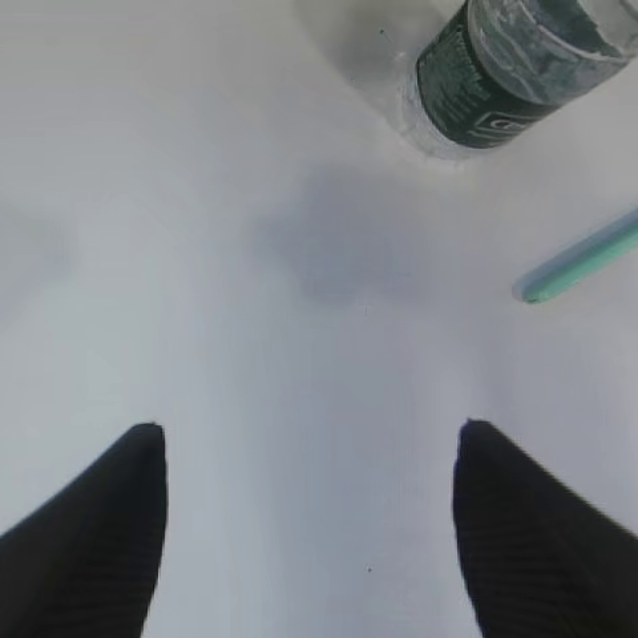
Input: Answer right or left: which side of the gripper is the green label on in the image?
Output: right
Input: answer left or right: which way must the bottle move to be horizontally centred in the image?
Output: left
